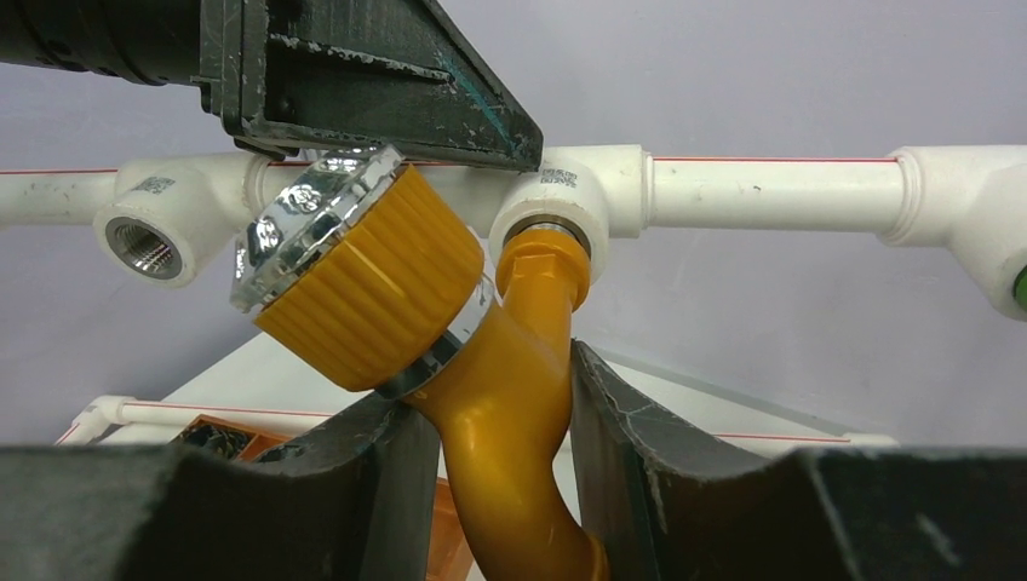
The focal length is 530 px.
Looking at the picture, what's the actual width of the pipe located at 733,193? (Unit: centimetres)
approx. 2.4 cm

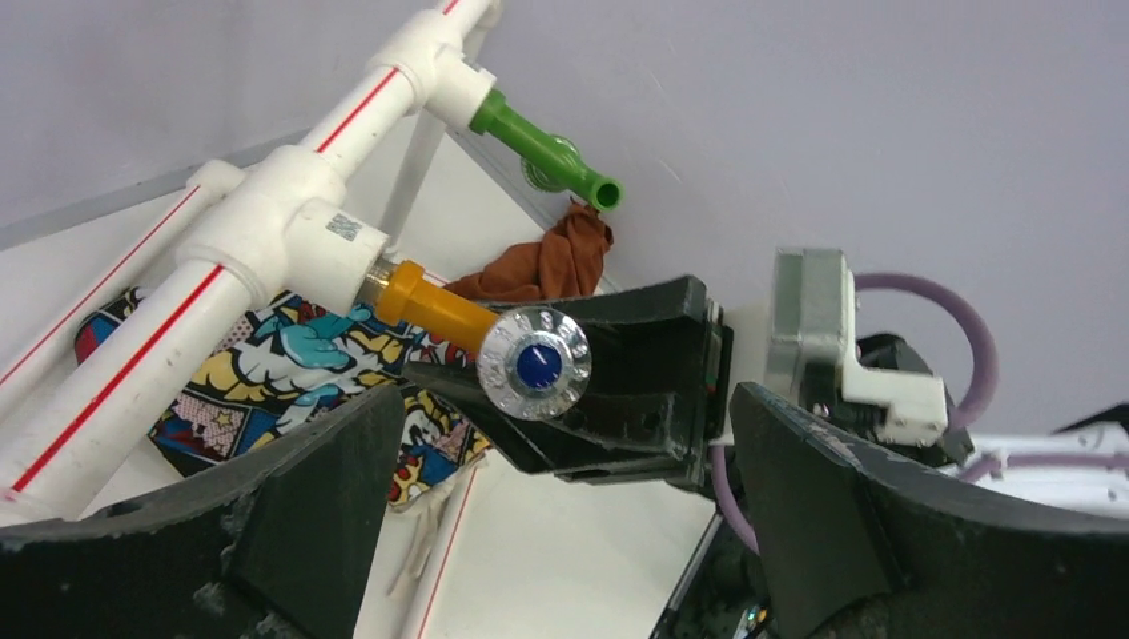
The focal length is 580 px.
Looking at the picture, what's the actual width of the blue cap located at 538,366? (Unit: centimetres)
approx. 1.5 cm

